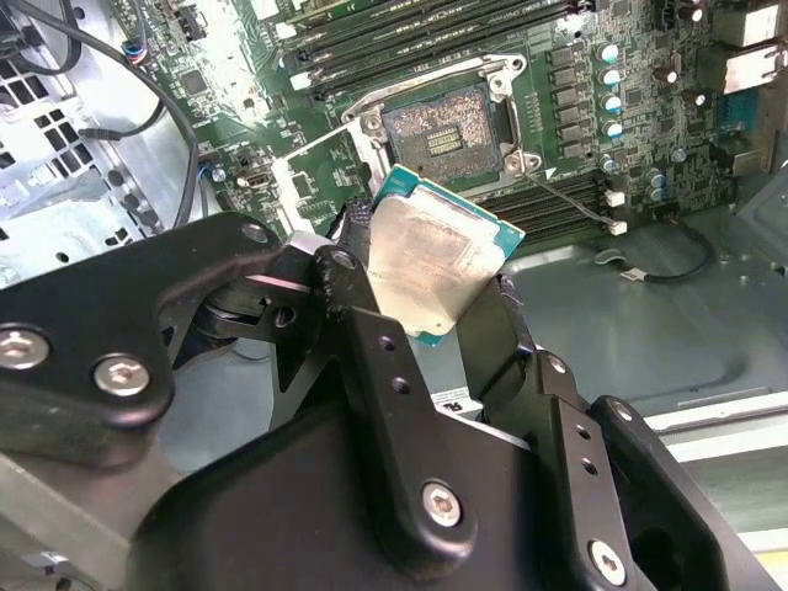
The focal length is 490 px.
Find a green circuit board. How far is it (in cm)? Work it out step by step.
Position in the image: (234, 58)
Opposite edges: (191, 116), (752, 116)
Size in the image = 752 - 191 = 561 px
Actual size ≈ 30.7 cm
Distance from the camera = focal length × actual size / size in the image = 490 × 30.7 / 561 = 26.8 cm
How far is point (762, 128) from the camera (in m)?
0.252
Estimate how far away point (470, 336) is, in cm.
14.8
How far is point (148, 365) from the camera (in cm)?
6.4
